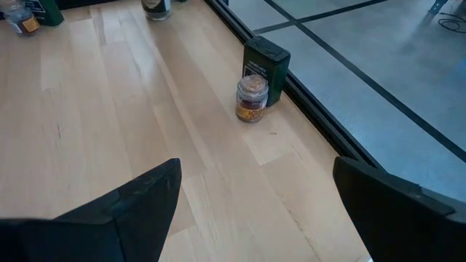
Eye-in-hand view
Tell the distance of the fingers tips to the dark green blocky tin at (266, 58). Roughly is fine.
approx. 215 mm
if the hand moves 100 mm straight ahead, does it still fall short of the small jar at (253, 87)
yes
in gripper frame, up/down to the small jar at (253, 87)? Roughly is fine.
up 4 mm
